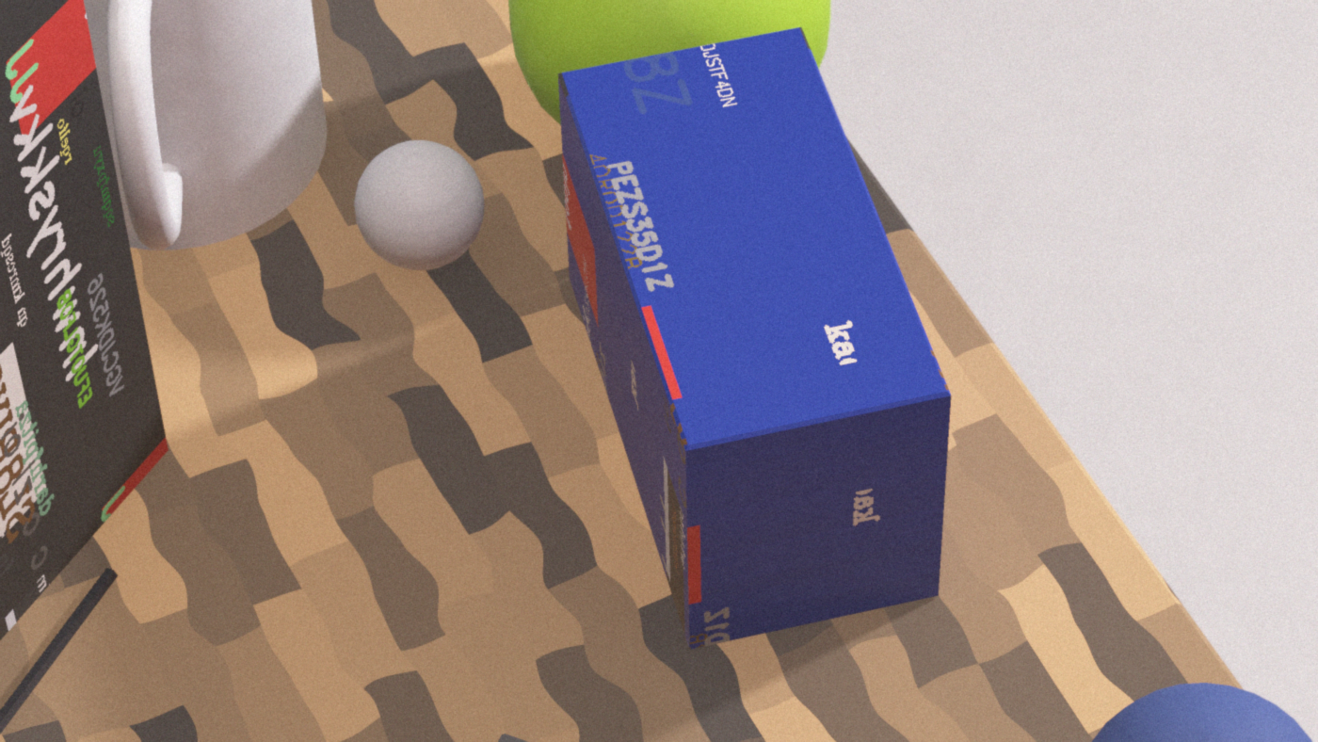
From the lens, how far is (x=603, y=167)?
84.5 cm

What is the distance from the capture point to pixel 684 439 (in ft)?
2.59

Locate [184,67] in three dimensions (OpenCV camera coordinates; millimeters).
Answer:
(-115, -74, 885)

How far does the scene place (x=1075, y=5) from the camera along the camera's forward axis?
7.377 ft

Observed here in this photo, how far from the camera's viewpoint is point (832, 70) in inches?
87.21

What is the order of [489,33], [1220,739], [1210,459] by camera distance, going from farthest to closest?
[1210,459], [489,33], [1220,739]

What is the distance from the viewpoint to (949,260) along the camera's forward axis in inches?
83.09

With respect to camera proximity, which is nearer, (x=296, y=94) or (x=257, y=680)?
(x=257, y=680)

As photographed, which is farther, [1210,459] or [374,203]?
[1210,459]

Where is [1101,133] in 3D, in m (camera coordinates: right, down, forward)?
(0.264, -0.142, 2.176)

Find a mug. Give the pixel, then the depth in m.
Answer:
(208,113), 0.898 m

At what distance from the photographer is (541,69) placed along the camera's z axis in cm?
91.2

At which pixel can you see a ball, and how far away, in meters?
[419,205], 0.900 meters

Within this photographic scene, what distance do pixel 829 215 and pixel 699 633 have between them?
0.10 m

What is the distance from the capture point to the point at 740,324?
0.81 meters

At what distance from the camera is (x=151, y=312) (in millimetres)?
917

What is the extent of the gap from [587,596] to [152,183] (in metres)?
0.14

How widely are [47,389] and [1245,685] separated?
1.18 meters

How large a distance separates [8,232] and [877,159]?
55.58 inches
